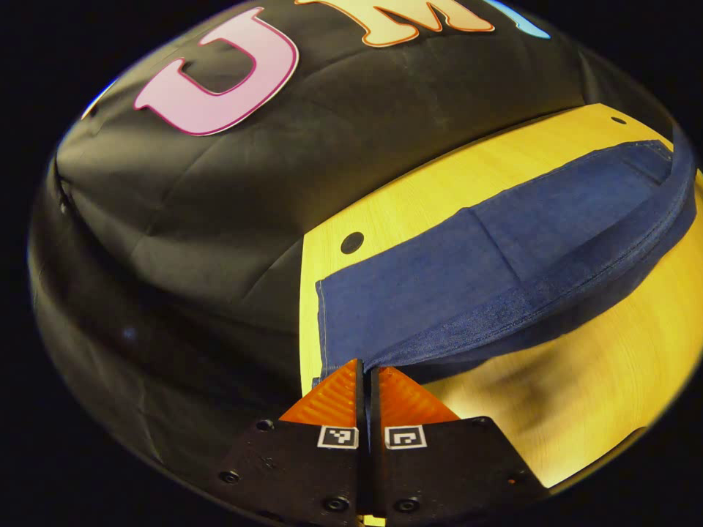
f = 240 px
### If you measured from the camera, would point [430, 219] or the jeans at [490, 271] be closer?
jeans at [490, 271]

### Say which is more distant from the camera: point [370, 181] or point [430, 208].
point [370, 181]

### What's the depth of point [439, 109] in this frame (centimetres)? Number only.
35.4

